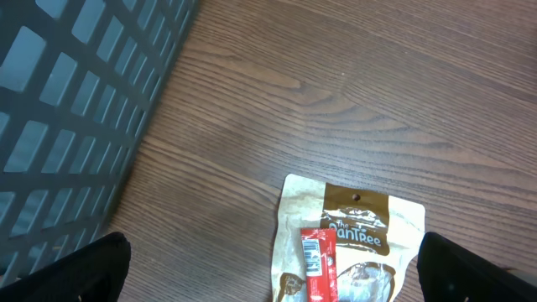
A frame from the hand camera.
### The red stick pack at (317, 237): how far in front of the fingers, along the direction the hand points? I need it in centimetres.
~12.7 cm

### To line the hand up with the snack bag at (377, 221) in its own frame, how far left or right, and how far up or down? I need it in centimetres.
right by 11.1 cm and down by 11.4 cm

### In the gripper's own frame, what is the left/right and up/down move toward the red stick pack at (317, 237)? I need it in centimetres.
right by 4.6 cm and down by 11.6 cm

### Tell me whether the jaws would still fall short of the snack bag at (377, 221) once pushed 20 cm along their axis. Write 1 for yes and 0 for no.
0

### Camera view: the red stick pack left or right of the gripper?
right

